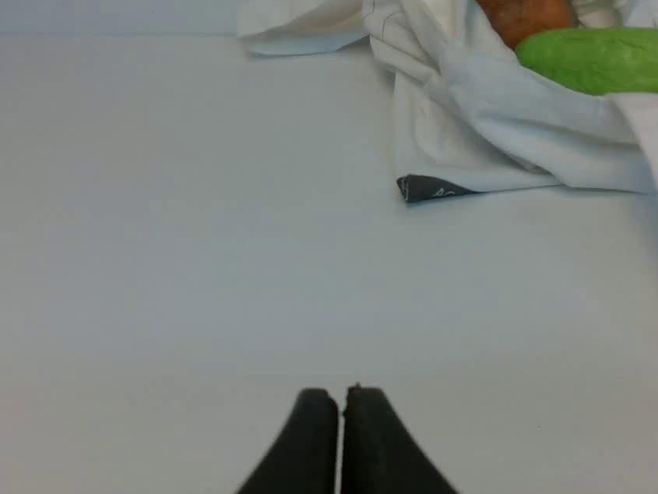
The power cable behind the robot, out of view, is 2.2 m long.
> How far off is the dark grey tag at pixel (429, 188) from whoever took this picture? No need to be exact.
388 millimetres
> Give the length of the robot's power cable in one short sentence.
The robot's power cable is 2.2 m long.
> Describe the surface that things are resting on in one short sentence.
Things are resting on a plain, smooth, pale surface.
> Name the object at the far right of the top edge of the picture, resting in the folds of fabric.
A green, cucumber-like item
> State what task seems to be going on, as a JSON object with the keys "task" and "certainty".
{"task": "possibly reaching toward a white cloth and the items in it", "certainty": "low"}
